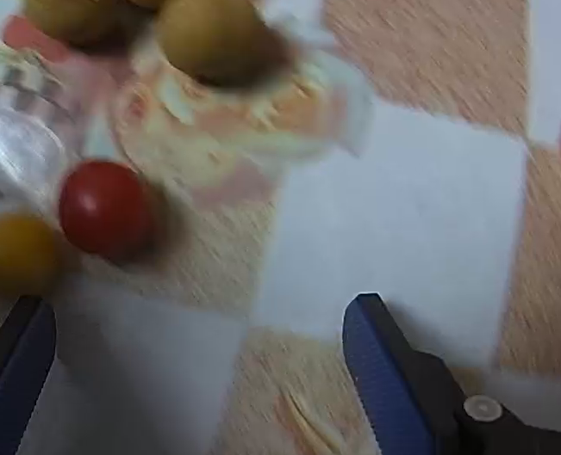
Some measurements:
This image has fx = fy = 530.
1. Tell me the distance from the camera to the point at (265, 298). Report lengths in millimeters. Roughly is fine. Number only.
130
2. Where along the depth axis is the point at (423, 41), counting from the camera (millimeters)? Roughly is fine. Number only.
142
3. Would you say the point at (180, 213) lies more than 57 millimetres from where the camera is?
Yes
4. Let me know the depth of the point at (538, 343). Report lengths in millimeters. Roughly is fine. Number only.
132
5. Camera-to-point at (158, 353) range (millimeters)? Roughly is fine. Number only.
126
